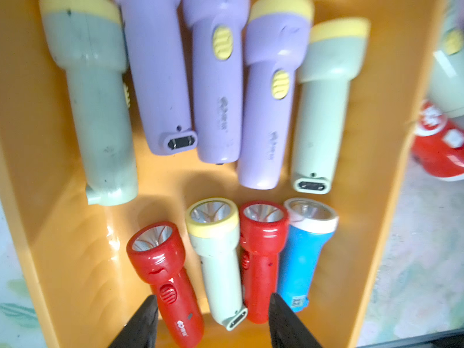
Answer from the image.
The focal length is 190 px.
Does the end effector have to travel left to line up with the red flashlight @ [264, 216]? No
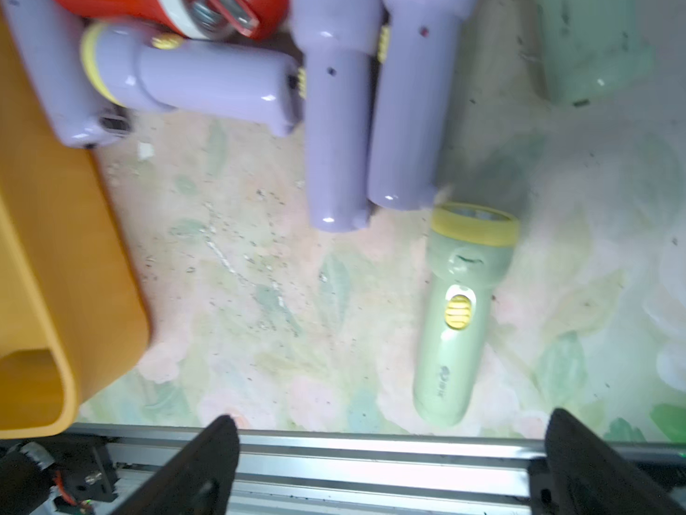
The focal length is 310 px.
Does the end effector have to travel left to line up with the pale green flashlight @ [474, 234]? No
